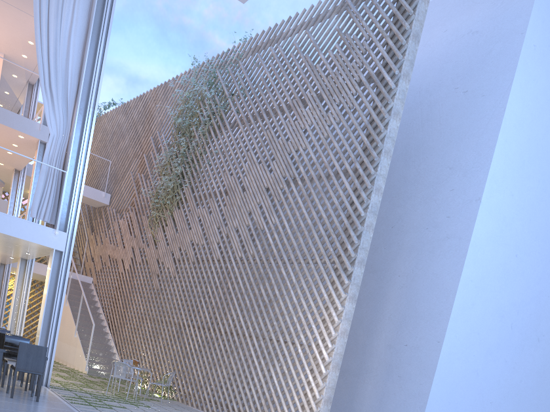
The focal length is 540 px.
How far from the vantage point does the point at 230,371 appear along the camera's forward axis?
18.0 feet

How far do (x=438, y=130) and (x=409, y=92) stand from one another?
2.44ft

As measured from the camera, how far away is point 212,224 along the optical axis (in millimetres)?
6638

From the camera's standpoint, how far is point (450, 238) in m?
5.30

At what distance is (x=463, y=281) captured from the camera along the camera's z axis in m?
5.03

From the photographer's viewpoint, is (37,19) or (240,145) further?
(240,145)

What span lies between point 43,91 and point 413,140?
3.50 meters

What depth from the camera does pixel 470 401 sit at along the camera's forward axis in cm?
503

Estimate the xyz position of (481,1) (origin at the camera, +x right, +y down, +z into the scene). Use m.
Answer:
(1.90, -1.72, 6.19)

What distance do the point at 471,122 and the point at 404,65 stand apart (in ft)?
3.00

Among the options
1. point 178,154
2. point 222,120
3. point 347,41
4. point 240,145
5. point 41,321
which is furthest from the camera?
point 178,154

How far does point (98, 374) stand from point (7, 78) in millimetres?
4415

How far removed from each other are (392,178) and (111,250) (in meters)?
4.50

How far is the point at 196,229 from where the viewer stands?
6904 millimetres

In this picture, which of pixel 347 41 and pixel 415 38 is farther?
pixel 347 41

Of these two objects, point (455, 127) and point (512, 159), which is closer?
point (512, 159)

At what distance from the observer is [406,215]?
19.4 ft

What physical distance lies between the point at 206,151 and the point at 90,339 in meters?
3.00

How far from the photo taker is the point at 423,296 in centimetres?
528

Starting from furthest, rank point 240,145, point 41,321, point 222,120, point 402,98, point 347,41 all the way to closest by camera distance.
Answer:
point 222,120 → point 240,145 → point 347,41 → point 402,98 → point 41,321

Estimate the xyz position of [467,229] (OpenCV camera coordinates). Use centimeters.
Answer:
(172, 20, 518)

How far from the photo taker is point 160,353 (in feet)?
22.0

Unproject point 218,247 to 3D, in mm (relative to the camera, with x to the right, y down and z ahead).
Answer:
(-633, 440, 6415)
